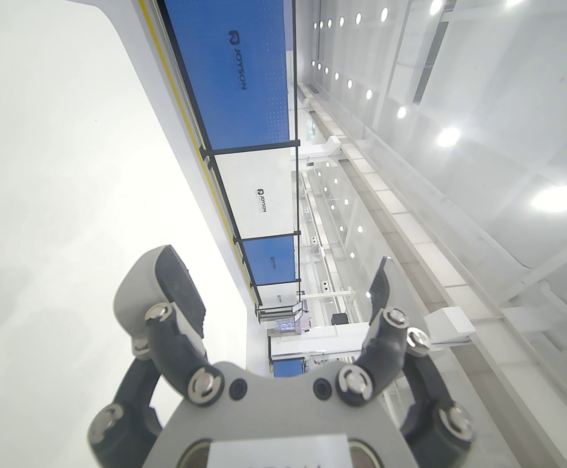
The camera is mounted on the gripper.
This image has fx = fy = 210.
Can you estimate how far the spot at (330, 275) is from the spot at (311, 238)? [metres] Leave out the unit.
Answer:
1.41
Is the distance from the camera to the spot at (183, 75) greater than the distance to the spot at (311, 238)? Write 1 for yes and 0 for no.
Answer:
0
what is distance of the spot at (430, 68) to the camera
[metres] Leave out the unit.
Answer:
3.51
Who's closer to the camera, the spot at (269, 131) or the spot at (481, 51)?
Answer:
spot at (269, 131)
